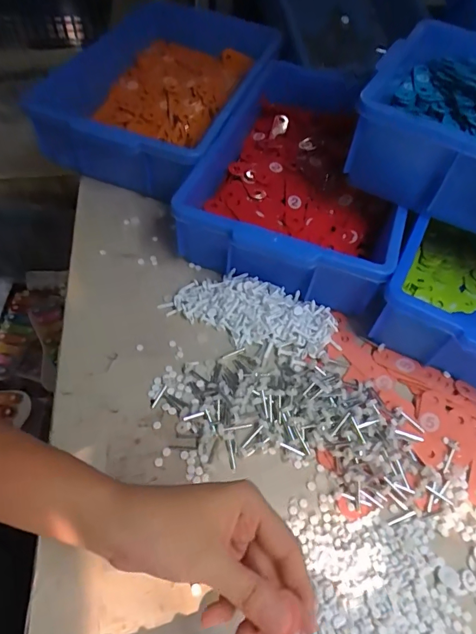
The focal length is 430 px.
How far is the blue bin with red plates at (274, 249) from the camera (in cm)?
54.1
